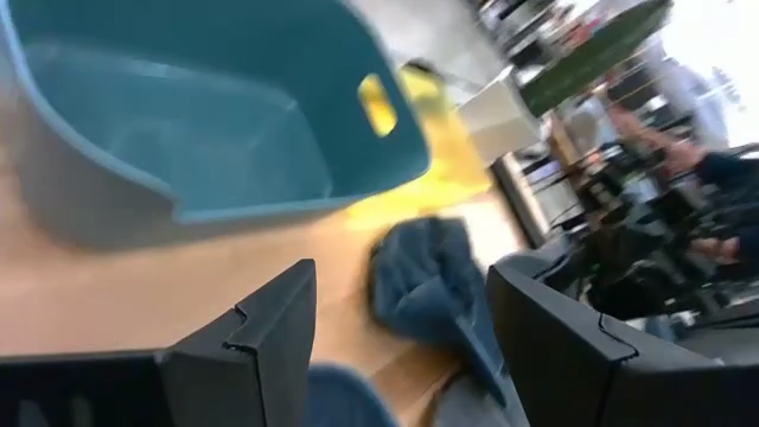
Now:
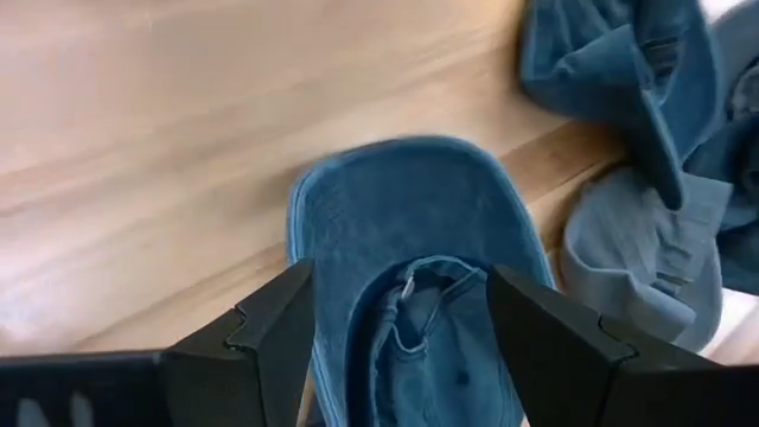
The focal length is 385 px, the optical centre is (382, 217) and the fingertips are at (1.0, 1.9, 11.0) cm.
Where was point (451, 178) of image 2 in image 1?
[332, 398]
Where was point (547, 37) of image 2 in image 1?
[388, 285]
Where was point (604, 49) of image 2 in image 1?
[425, 292]
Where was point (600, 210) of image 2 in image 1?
[454, 415]
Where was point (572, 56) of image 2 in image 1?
[407, 297]
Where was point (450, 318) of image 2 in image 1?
out of view
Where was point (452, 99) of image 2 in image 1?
[327, 332]
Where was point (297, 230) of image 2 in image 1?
out of view
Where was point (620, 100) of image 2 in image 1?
[445, 326]
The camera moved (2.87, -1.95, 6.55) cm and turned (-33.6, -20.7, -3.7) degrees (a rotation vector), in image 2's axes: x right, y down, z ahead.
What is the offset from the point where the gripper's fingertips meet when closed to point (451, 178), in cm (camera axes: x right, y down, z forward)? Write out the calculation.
Same point in image 1: (332, 398)
Lens distortion: small
Corrected for the turn = (332, 398) rotated by (33.6, 20.7, 3.7) degrees = (472, 160)
Disparity in x = 472 − 451 = 21 px
Pixels from centre = 472 − 382 = 90 px
Depth = (focal length × move right − pixels from centre × move ahead) ÷ disparity = (385 × 2.87 − 90 × 6.55) ÷ 21 = (1104.95 − 589.5) ÷ 21 = 515.45 ÷ 21 = 24.5 cm
Right of the camera = (x − centre x) × depth ÷ focal length = (451 − 382) × 24.5 ÷ 385 = 4.4 cm
Down from the camera = (y − centre y) × depth ÷ focal length = (178 − 217) × 24.5 ÷ 385 = -2.5 cm
Offset = (right, down, depth) − fingertips = (4.4, -2.5, 24.5) − (1.0, 1.9, 11.0) = (3.4, -4.4, 13.5) cm
Between the fingers? no
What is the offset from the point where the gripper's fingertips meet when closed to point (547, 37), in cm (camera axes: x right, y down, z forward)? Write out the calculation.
Same point in image 1: (388, 285)
Lens distortion: small, but the shift is too small to rely on once the turn is undone
Estimated depth ≈ 28.3 cm
Right of the camera ≈ 12.3 cm
Down from the camera ≈ -13.4 cm
Offset = (right, down, depth) − fingertips = (12.3, -13.4, 28.3) − (1.0, 1.9, 11.0) = (11.3, -15.3, 17.3) cm
Between the fingers? no
